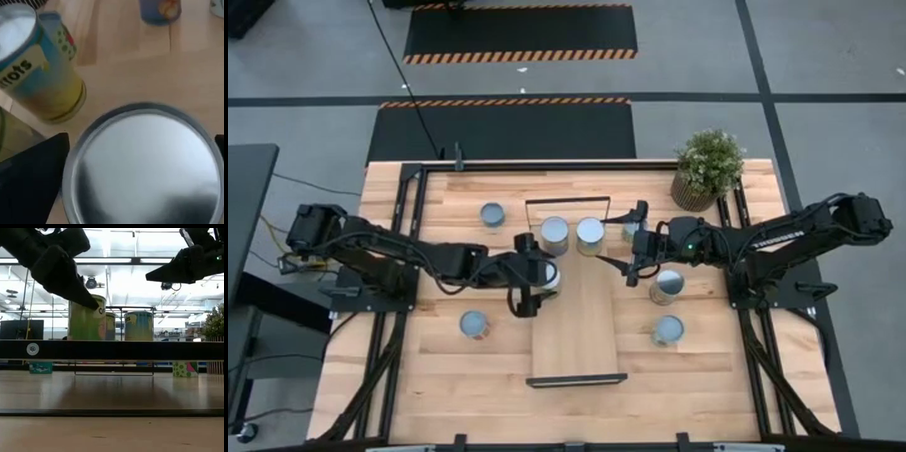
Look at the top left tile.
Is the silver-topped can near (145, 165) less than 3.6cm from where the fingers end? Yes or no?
yes
